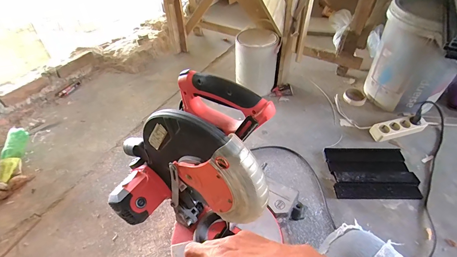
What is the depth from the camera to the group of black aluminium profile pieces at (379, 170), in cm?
86.1
